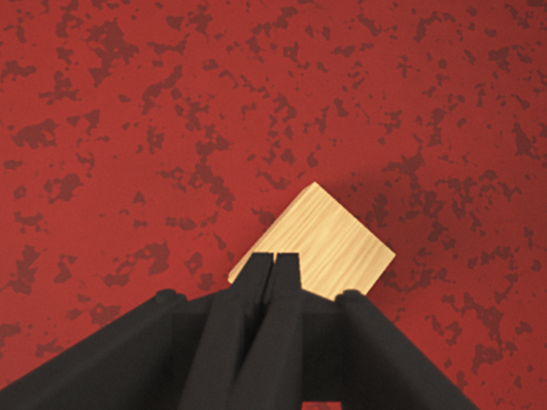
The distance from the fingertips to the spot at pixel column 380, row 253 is 2 in.
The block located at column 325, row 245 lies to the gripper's right.
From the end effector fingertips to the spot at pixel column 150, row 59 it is 5 in.
